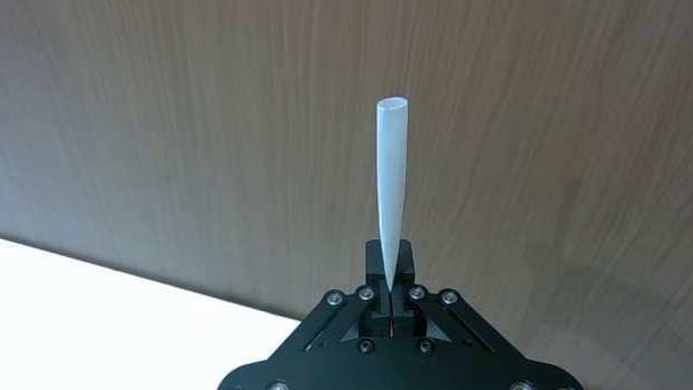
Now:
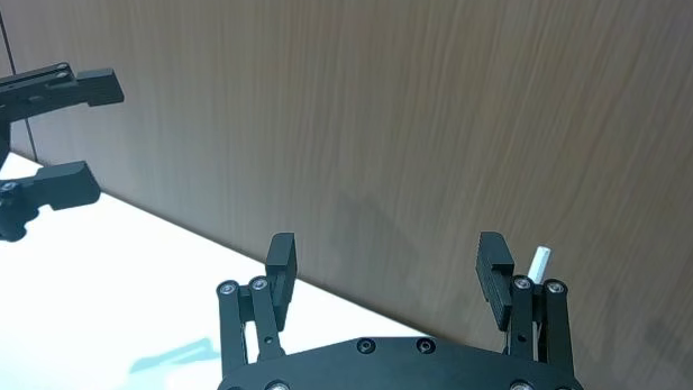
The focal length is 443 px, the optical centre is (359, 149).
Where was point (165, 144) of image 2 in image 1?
[16, 173]
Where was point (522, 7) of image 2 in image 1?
[386, 14]
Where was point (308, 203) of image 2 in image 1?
[194, 224]
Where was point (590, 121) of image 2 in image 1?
[472, 132]
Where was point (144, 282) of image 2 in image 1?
[20, 334]
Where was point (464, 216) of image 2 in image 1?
[358, 226]
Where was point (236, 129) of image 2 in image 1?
[94, 154]
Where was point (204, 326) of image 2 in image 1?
[99, 373]
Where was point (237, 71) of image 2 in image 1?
[76, 92]
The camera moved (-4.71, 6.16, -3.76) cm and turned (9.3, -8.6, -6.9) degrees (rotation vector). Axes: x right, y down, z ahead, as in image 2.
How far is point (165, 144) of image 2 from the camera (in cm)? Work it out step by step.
In image 1: (16, 173)
Lens distortion: small
With the camera's turn undone = (16, 173) rotated by (-9.3, 8.6, 6.9) degrees = (104, 206)
Shift in y = 206 - 144 = 62 px
Pixels from centre = 206 - 149 = 57 px
Depth = (focal length * move down - pixels from centre * move ahead) / shift = (443 * 6.16 - 57 * (-3.76)) / 62 = (2728.88 - (-214.32)) / 62 = 2943.2 / 62 = 47.5 cm
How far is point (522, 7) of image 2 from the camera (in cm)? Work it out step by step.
In image 1: (386, 14)
Lens distortion: small
With the camera's turn undone = (386, 14) rotated by (-9.3, 8.6, 6.9) degrees = (463, 95)
Shift in y = 95 - 7 = 88 px
Pixels from centre = 95 - 149 = -54 px
Depth = (focal length * move down - pixels from centre * move ahead) / shift = (443 * 6.16 - (-54) * (-3.76)) / 88 = (2728.88 - 203.04) / 88 = 2525.84 / 88 = 28.7 cm
